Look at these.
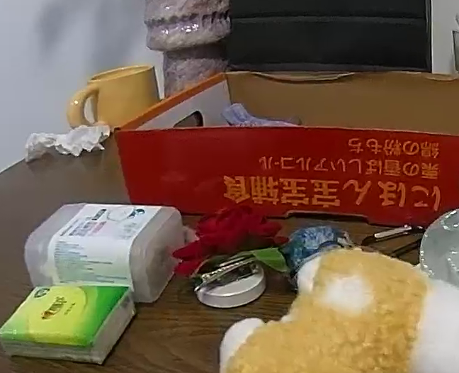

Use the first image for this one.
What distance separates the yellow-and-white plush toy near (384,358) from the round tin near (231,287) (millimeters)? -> I'd say 127 mm.
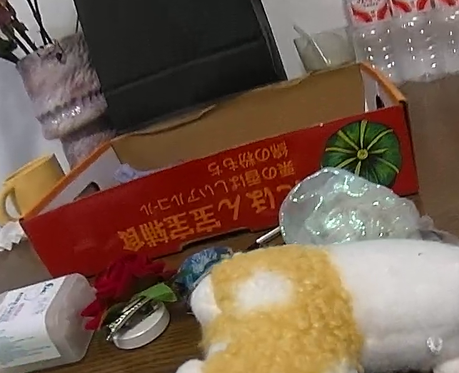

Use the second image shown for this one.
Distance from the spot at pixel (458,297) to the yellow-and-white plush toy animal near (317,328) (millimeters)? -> That's roughly 56 mm.
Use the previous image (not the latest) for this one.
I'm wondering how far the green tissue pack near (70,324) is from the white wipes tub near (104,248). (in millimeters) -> The distance is about 49 mm.
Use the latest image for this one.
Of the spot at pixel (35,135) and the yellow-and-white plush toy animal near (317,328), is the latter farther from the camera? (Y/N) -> N.
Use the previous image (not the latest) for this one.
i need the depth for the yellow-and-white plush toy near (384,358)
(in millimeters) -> It's roughly 176 mm from the lens.
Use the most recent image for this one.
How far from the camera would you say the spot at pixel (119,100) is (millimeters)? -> It's 684 mm away.
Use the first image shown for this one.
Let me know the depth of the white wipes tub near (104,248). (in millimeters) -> 294 mm.
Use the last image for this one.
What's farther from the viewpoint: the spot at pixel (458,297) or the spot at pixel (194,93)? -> The spot at pixel (194,93), by depth.
